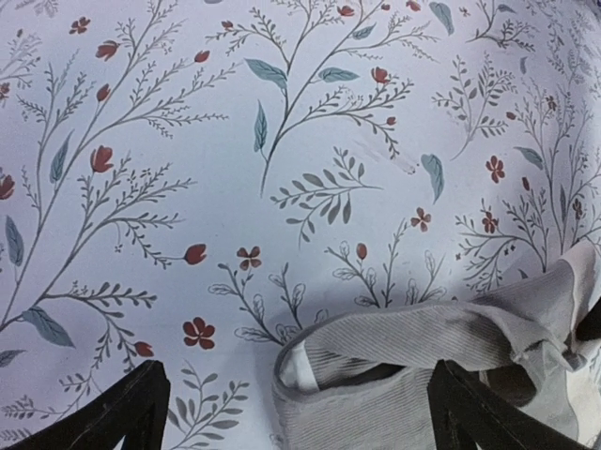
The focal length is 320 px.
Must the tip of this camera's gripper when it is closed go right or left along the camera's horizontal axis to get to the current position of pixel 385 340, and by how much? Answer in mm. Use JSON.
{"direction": "right", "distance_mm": 43}

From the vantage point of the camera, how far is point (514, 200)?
0.574 feet

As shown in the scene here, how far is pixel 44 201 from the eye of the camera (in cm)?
14.1

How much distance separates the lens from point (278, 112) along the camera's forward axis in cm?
16.2

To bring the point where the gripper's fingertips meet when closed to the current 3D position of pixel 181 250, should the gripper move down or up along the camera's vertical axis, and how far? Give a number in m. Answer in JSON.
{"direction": "up", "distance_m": 0.037}

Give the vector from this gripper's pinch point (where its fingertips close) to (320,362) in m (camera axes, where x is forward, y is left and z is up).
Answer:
(0.052, -0.011, -0.017)

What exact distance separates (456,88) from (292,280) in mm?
159

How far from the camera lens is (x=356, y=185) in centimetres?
16.2

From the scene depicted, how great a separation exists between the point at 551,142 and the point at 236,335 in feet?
0.839

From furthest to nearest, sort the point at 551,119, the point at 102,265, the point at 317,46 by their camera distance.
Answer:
the point at 551,119 → the point at 317,46 → the point at 102,265

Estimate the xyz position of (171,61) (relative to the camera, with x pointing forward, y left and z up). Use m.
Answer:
(0.159, 0.073, 0.092)

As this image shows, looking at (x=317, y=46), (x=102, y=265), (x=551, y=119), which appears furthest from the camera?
(x=551, y=119)

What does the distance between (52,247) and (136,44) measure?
0.421ft

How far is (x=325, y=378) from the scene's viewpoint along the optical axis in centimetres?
14.5

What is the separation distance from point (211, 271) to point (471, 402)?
0.122 m

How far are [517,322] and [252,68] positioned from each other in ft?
0.673

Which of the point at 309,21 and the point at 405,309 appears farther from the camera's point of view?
the point at 309,21

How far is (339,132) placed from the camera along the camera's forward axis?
16.5cm

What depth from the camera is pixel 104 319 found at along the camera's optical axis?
0.139 m

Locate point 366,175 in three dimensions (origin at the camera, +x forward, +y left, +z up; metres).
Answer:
(0.164, -0.036, 0.024)

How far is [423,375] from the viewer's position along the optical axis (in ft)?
0.501

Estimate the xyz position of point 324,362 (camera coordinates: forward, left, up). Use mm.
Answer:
(146, -13, -69)

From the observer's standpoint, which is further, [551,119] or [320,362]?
[551,119]

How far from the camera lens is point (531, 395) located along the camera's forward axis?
0.426ft

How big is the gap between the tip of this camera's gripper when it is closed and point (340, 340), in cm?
5.6

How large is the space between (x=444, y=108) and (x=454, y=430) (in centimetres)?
17.3
